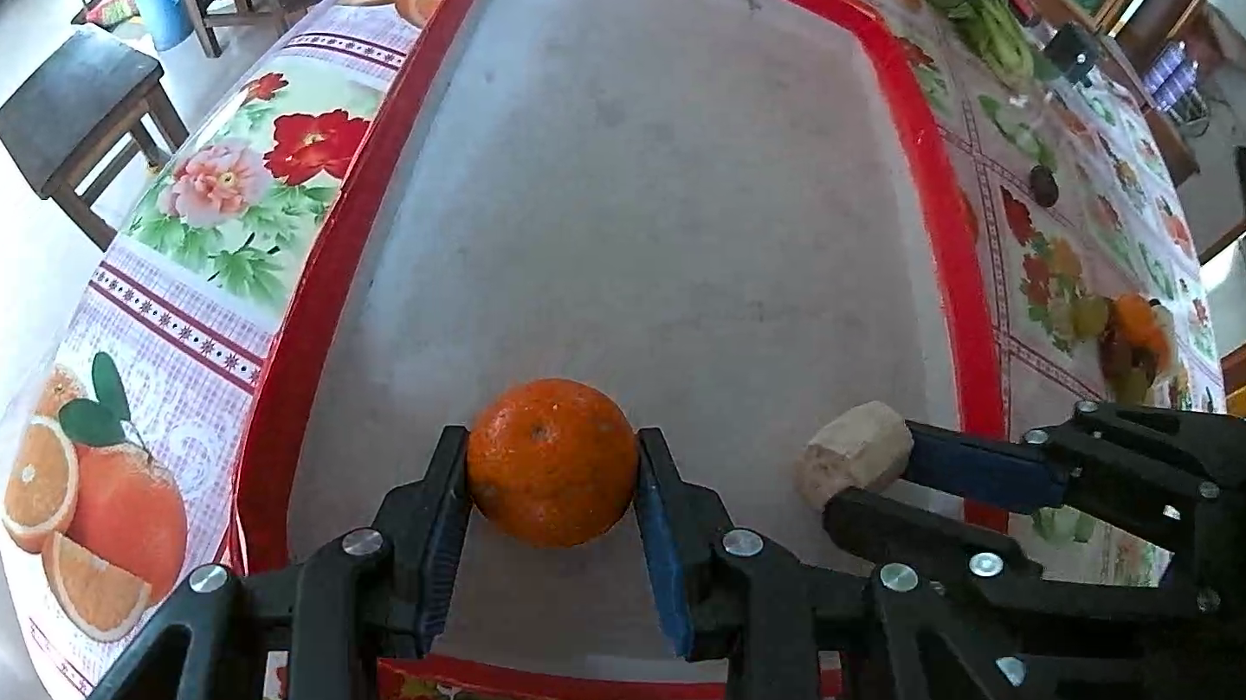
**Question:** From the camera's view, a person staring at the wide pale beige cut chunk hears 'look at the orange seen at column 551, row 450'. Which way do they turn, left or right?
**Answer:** left

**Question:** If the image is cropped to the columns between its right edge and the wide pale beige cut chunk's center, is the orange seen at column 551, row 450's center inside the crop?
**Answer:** no

